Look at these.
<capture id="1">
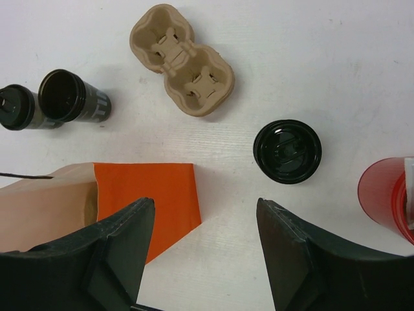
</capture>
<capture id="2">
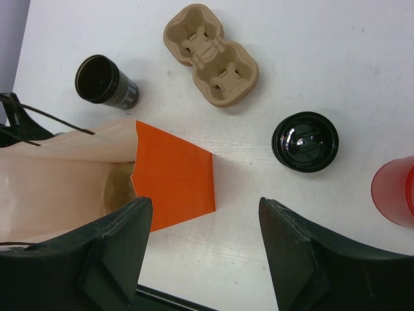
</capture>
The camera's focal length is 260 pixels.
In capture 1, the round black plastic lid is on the right.
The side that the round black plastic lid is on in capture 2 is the right.
